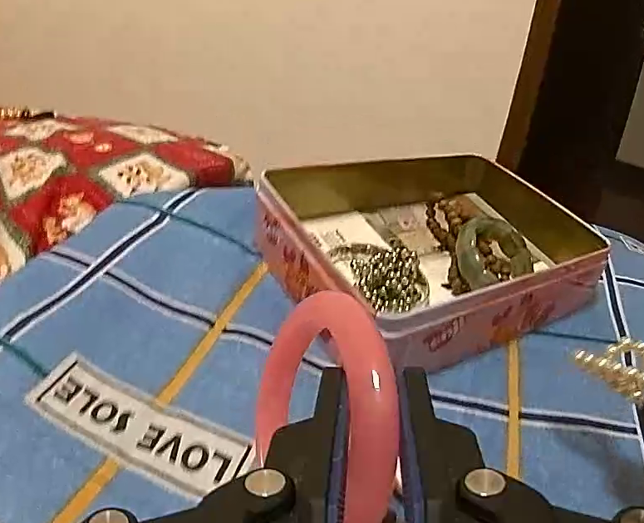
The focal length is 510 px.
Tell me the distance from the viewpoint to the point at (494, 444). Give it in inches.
Around 8.5 in.

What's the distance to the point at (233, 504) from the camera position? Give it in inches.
It's 2.9 in away.

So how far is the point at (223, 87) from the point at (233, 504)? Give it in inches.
Approximately 55.9 in.

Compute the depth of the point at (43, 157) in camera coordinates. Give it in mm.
Depth: 416 mm.

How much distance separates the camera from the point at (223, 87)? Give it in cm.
136.6 cm.

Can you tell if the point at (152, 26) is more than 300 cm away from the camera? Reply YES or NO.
NO

